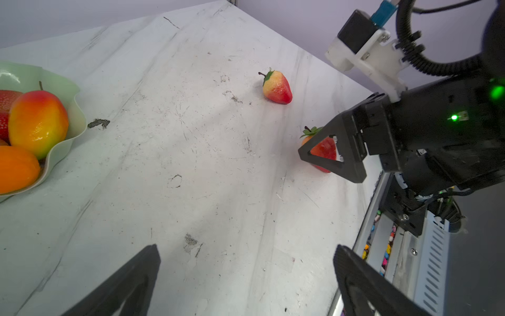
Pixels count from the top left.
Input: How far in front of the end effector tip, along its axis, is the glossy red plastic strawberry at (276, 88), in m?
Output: The glossy red plastic strawberry at (276, 88): 0.341 metres.
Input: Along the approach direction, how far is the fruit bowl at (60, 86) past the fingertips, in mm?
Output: It's 219 millimetres.
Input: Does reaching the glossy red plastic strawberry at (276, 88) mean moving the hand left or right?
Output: right
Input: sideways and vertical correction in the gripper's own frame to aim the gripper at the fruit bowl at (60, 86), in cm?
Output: You'd move 27.5 centimetres to the left and 5.5 centimetres up.
